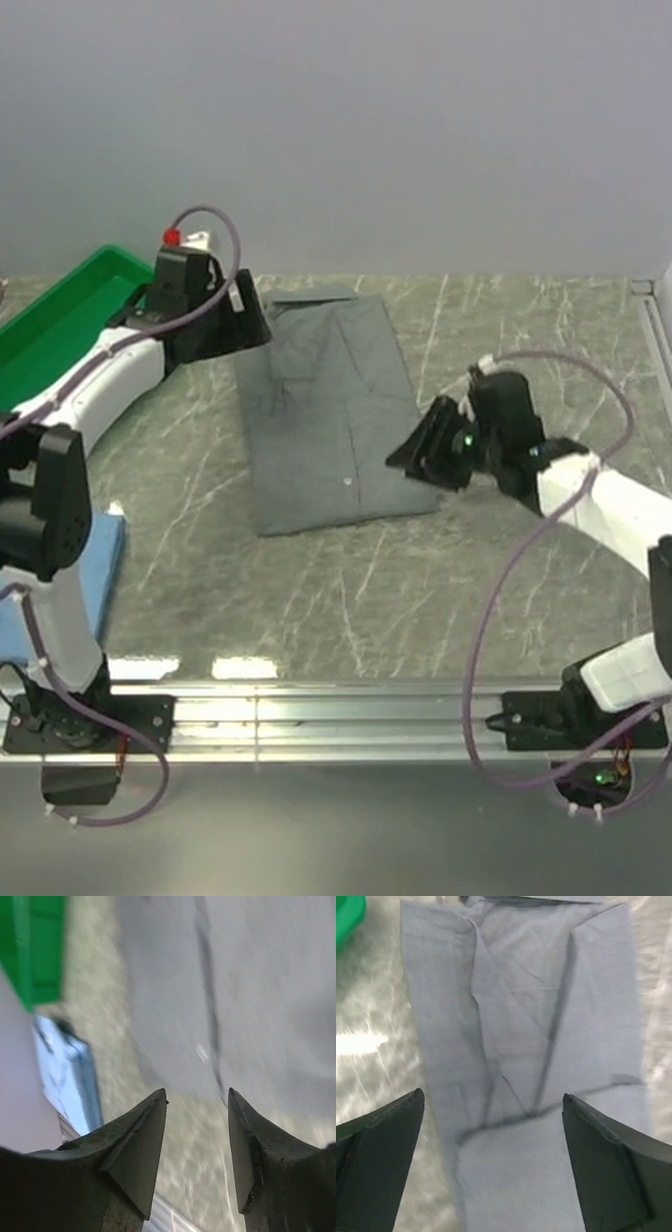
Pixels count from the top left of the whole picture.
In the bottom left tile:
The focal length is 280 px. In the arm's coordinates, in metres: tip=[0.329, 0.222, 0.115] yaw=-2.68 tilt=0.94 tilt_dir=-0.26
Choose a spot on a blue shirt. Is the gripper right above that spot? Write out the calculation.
Blue shirt: at (67, 1078)
Where the gripper would land: (290, 1059)
Error right in the image ≈ -0.426 m
Error up in the image ≈ -0.122 m
Image right, in the arm's axes = (cos(yaw), sin(yaw)) = (cos(-2.68), sin(-2.68)) = (-0.895, -0.445)
Image up, in the arm's axes = (-sin(yaw), cos(yaw)) = (0.445, -0.895)
Move = error right × image right + error up × image up = -0.426 × (-0.895, -0.445) + (-0.122) × (0.445, -0.895) = (0.327, 0.299) m
Goal = tip + move = (0.329, 0.222) + (0.327, 0.299) = (0.656, 0.521) m
Length of the move = √(0.327² + 0.299²) = 0.443 m
Lined up (within 0.02 m)? 0.443 ≥ 0.02, so no
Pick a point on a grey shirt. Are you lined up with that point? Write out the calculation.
Grey shirt: at (291, 1001)
Where the gripper would land: (290, 1059)
Error right in the image ≈ -0.003 m
Error up in the image ≈ 0.044 m
Image right, in the arm's axes = (cos(yaw), sin(yaw)) = (cos(-2.68), sin(-2.68)) = (-0.895, -0.445)
Image up, in the arm's axes = (-sin(yaw), cos(yaw)) = (0.445, -0.895)
Move = error right × image right + error up × image up = -0.003 × (-0.895, -0.445) + 0.044 × (0.445, -0.895) = (0.022, -0.038) m
Goal = tip + move = (0.329, 0.222) + (0.022, -0.038) = (0.351, 0.184) m
Length of the move = √(0.022² + (-0.038)²) = 0.044 m
Lined up (within 0.02 m)? 0.044 ≥ 0.02, so no
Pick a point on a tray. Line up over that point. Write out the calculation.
Tray: at (32, 938)
Where the gripper would land: (290, 1059)
Error right in the image ≈ -0.407 m
Error up in the image ≈ 0.116 m
Image right, in the arm's axes = (cos(yaw), sin(yaw)) = (cos(-2.68), sin(-2.68)) = (-0.895, -0.445)
Image up, in the arm's axes = (-sin(yaw), cos(yaw)) = (0.445, -0.895)
Move = error right × image right + error up × image up = -0.407 × (-0.895, -0.445) + 0.116 × (0.445, -0.895) = (0.416, 0.077) m
Goal = tip + move = (0.329, 0.222) + (0.416, 0.077) = (0.745, 0.299) m
Length of the move = √(0.416² + 0.077²) = 0.423 m
Lined up before moving (within 0.02 m)? 0.423 ≥ 0.02, so no
